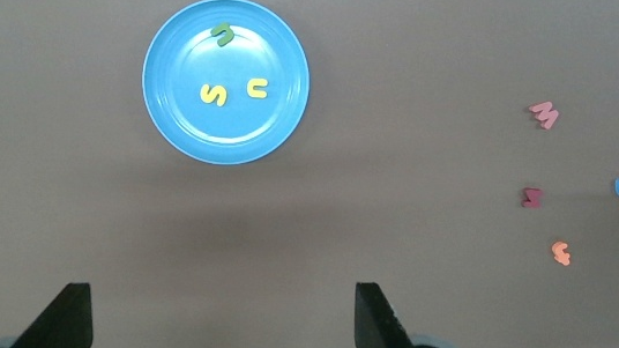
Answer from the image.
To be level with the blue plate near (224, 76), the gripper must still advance 15.4 in.
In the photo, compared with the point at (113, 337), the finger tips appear higher.
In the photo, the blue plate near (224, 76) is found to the left of the gripper.
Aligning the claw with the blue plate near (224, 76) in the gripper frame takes 1.0 in to the left and 3.3 in up.
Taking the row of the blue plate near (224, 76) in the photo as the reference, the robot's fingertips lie below it.
